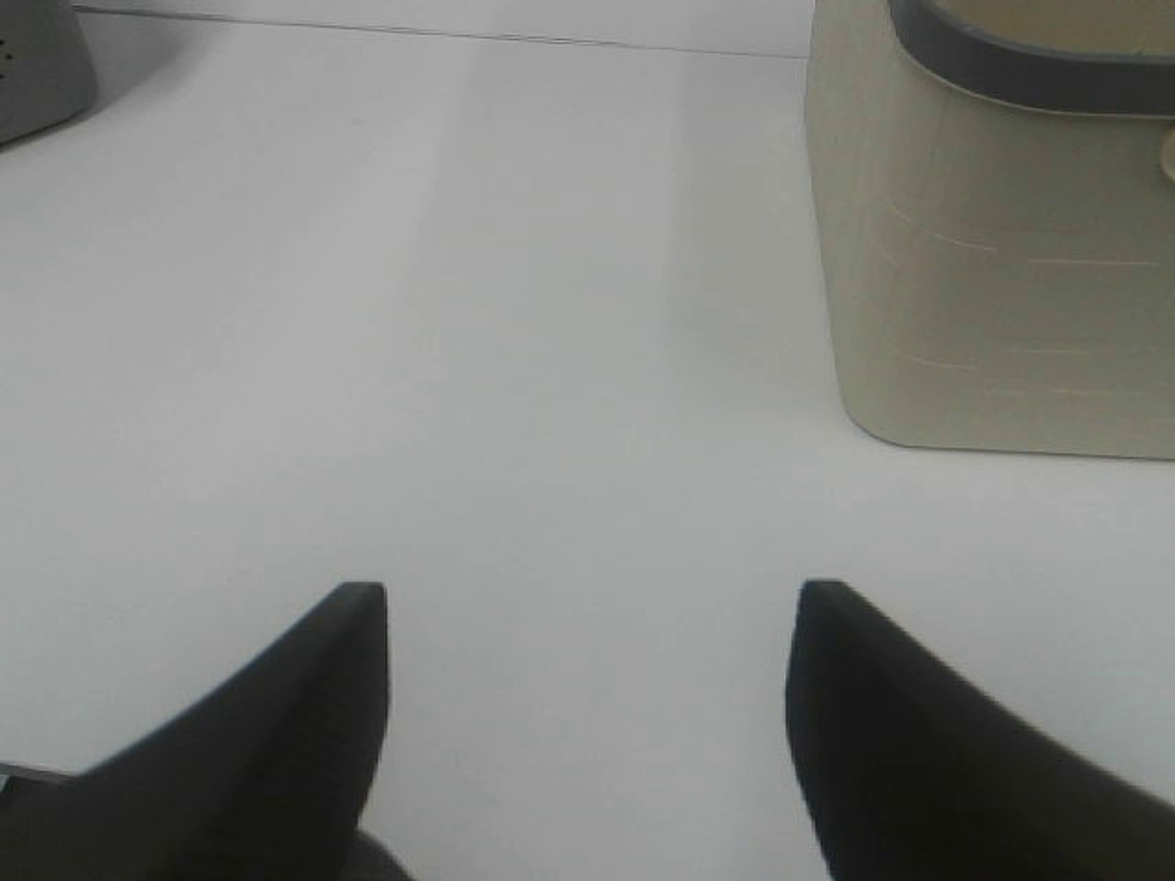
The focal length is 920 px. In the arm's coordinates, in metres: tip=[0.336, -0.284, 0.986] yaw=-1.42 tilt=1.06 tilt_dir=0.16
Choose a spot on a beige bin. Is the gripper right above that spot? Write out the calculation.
Beige bin: pixel (992, 239)
Spot straight below the gripper: below the image
Gap right in the image ≈ 0.151 m
Gap up in the image ≈ 0.209 m
Image right, in the arm's axes = (cos(yaw), sin(yaw)) = (cos(-1.42), sin(-1.42)) = (0.150, -0.989)
Image up, in the arm's axes = (-sin(yaw), cos(yaw)) = (0.989, 0.150)
Move = gap right × image right + gap up × image up = 0.151 × (0.150, -0.989) + 0.209 × (0.989, 0.150) = (0.229, -0.118) m
Target = tip + move = (0.336, -0.284) + (0.229, -0.118) = (0.565, -0.402) m
Length of the move = √(0.229² + (-0.118)²) = 0.258 m
Lined up (within 0.02 m)? 0.258 ≥ 0.02, so no
